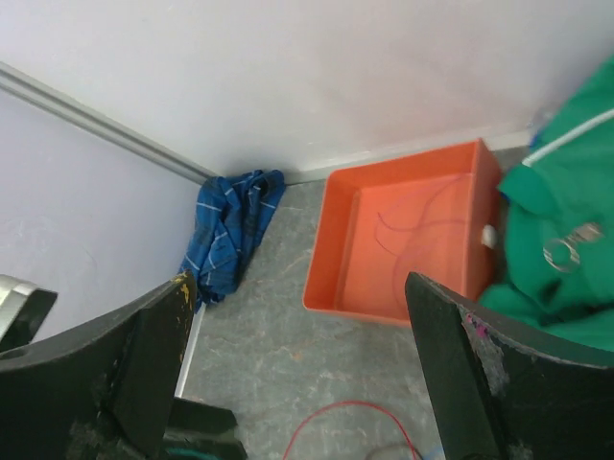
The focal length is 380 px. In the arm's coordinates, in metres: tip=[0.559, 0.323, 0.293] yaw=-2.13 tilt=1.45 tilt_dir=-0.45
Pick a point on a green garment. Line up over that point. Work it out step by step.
Green garment: pixel (561, 194)
Where the gripper would land: (516, 373)
Offset right in the image: about 0.087 m
Offset up in the image: about 0.093 m
Image right, in the arm's axes = (cos(yaw), sin(yaw)) = (cos(-2.13), sin(-2.13)) = (-0.531, -0.848)
Image up, in the arm's axes = (-sin(yaw), cos(yaw)) = (0.848, -0.531)
Move = offset right * image right + offset up * image up = 0.087 * (-0.531, -0.848) + 0.093 * (0.848, -0.531) = (0.033, -0.123) m
New position = tip + move = (0.559, 0.323) + (0.033, -0.123) = (0.592, 0.200) m
Length of the move = sqrt(0.033^2 + (-0.123)^2) = 0.127 m
Lined up to begin with (within 0.02 m)? 0.127 >= 0.02, so no
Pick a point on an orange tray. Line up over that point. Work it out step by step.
Orange tray: pixel (401, 216)
Where the gripper would land: (516, 373)
Offset right in the image: about -0.078 m
Offset up in the image: about 0.196 m
Image right, in the arm's axes = (cos(yaw), sin(yaw)) = (cos(-2.13), sin(-2.13)) = (-0.531, -0.848)
Image up, in the arm's axes = (-sin(yaw), cos(yaw)) = (0.848, -0.531)
Move = offset right * image right + offset up * image up = -0.078 * (-0.531, -0.848) + 0.196 * (0.848, -0.531) = (0.208, -0.038) m
New position = tip + move = (0.559, 0.323) + (0.208, -0.038) = (0.767, 0.285) m
Length of the move = sqrt(0.208^2 + (-0.038)^2) = 0.211 m
Lined up to begin with (within 0.02 m)? 0.211 >= 0.02, so no
